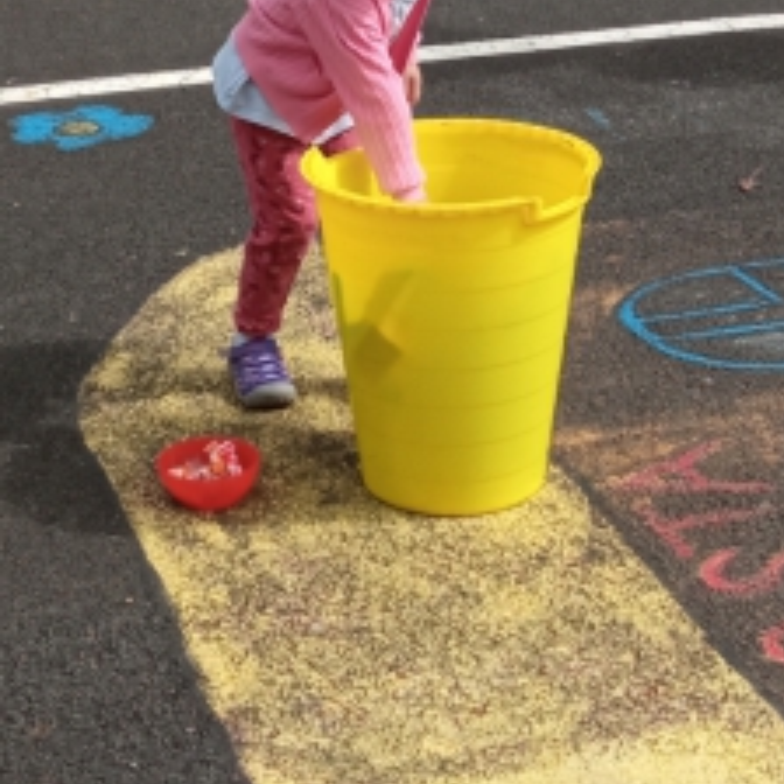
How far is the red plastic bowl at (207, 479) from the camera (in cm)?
340.2
